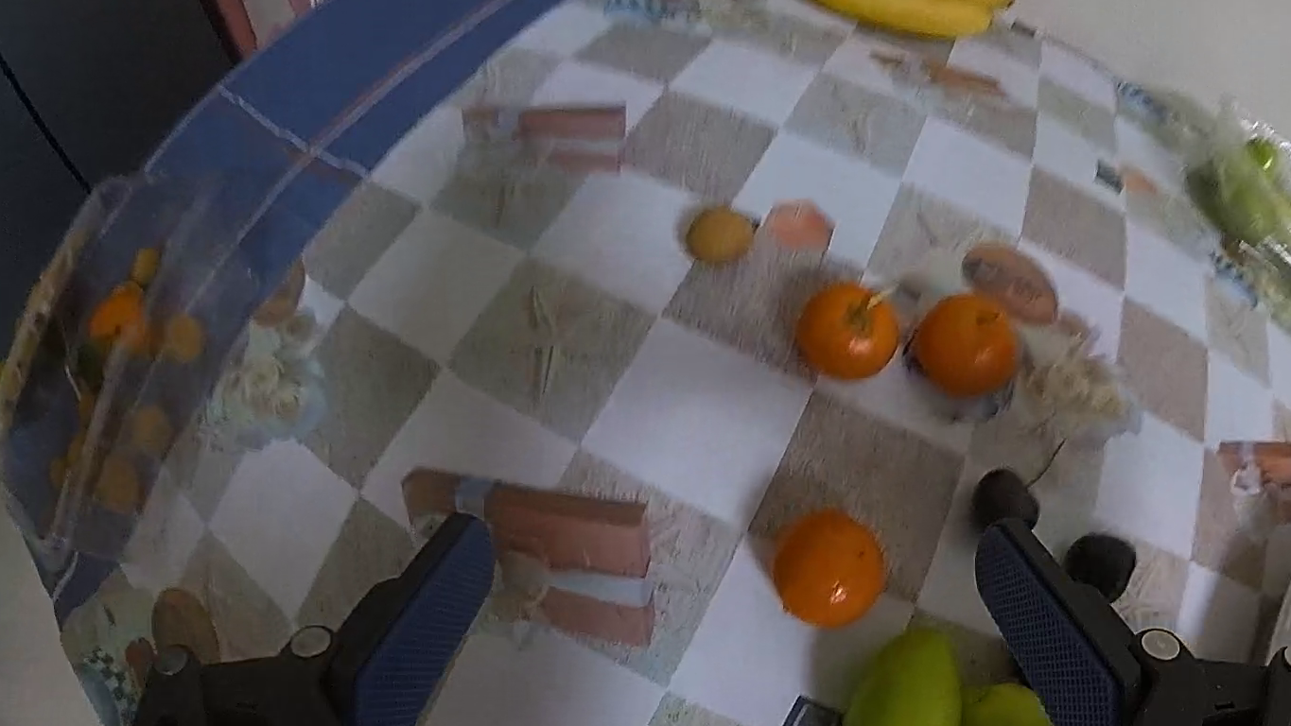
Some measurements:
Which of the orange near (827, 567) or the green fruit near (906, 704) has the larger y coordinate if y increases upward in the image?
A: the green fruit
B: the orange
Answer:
B: the orange
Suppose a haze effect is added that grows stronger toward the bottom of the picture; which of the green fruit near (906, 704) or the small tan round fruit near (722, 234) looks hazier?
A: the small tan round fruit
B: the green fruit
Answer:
B: the green fruit
